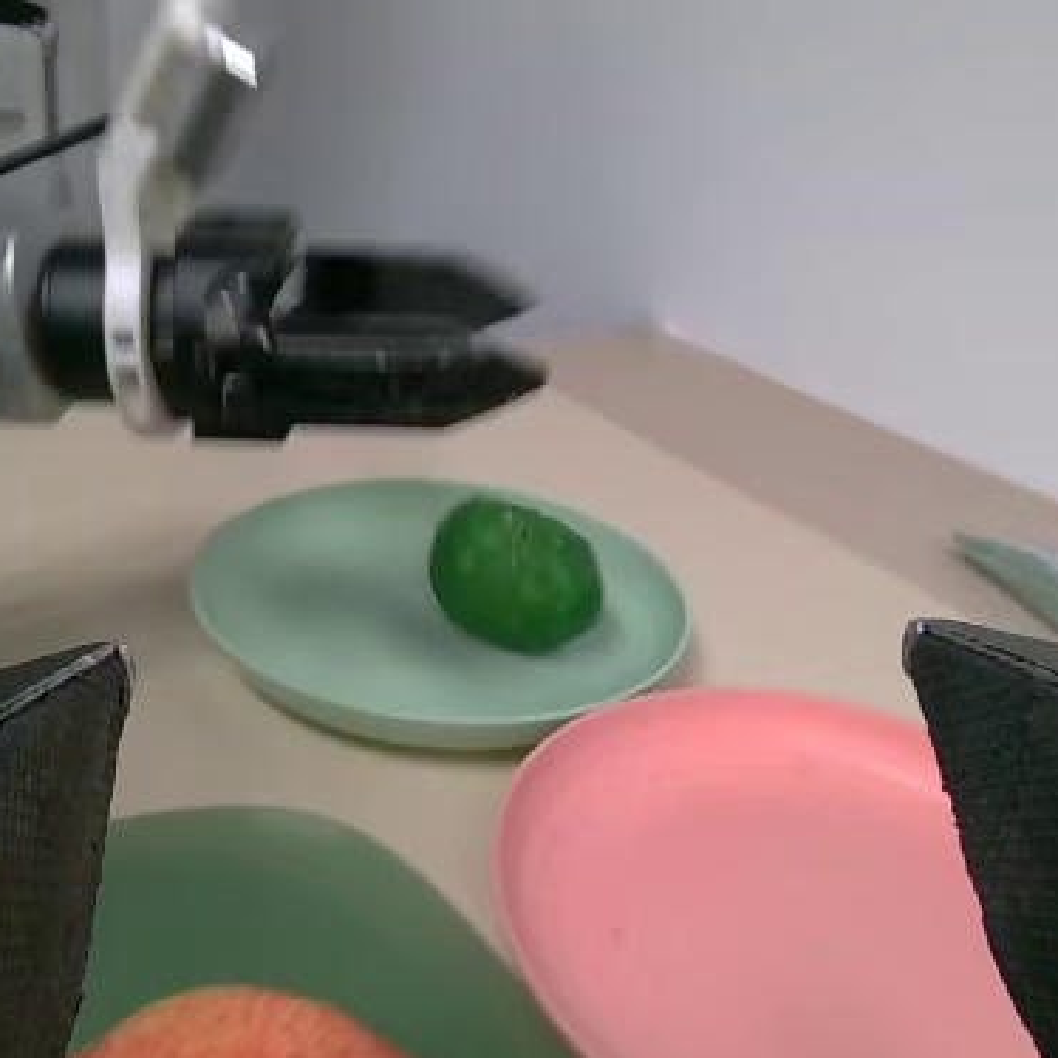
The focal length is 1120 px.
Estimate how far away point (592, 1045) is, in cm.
26.6
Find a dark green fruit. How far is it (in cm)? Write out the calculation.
Location: (513, 570)
Edges: (433, 550), (602, 606)
Apparent span = sqrt((602 - 433)^2 + (606 - 550)^2) = 178 px
Actual span: about 6.9 cm
Distance = focal length * actual span / apparent span = 1120 * 6.9 / 178 = 43.4 cm
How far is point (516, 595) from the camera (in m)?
0.419
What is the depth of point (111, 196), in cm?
31.2
